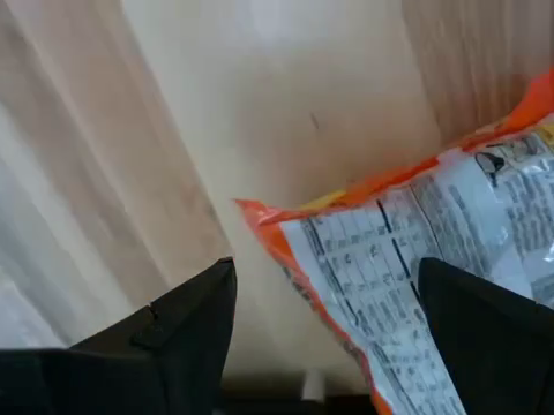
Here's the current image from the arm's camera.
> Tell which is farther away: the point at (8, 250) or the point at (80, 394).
The point at (8, 250).
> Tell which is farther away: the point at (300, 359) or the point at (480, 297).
The point at (300, 359).
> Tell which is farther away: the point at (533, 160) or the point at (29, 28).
The point at (29, 28).
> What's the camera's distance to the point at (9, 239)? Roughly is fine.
192 millimetres.
